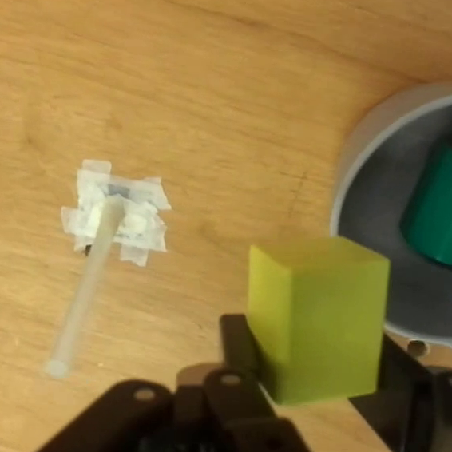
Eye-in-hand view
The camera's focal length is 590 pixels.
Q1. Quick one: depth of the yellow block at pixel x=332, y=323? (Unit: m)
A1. That's 0.132 m.

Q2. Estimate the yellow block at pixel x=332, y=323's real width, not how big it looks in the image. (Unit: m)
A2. About 0.032 m, judging by the image.

